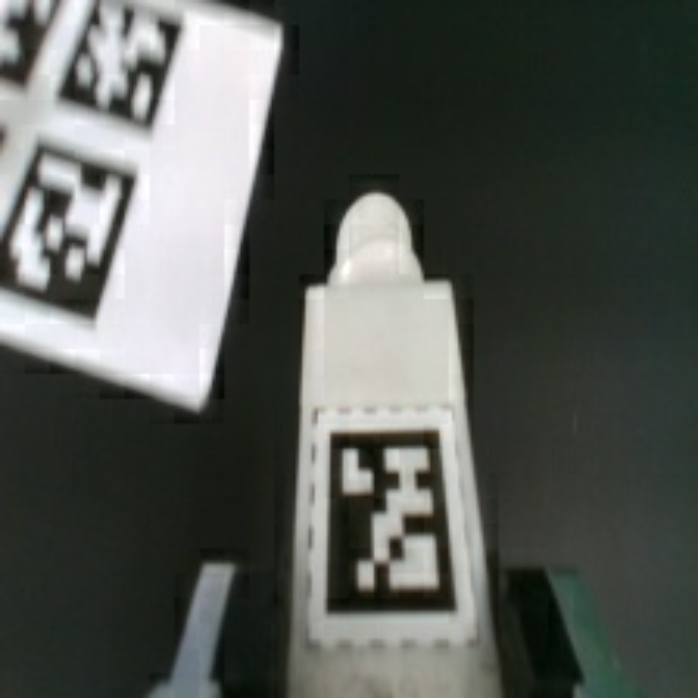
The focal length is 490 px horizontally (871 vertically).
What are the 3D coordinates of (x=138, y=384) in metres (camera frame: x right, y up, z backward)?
(-0.087, -0.009, -0.199)

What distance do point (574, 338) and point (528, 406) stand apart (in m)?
0.03

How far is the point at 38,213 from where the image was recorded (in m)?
0.22

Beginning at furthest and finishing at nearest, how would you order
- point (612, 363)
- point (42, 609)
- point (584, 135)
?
point (584, 135) → point (612, 363) → point (42, 609)

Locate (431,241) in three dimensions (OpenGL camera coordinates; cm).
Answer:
(3.8, 2.8, -23.8)

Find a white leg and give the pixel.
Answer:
(387,437)

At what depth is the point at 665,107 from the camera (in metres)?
0.29

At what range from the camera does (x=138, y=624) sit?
0.17m

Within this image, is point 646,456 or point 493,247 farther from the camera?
point 493,247

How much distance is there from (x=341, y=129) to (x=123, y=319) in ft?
0.38

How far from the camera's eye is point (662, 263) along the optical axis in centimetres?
24.9

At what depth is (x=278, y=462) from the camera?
0.20m

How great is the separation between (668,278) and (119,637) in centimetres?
26.1

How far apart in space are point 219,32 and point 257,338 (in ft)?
0.36

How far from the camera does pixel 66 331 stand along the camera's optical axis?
20.3 centimetres

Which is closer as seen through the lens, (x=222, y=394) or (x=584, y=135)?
(x=222, y=394)

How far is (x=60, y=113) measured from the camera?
0.23 m

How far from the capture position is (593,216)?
25.4 centimetres
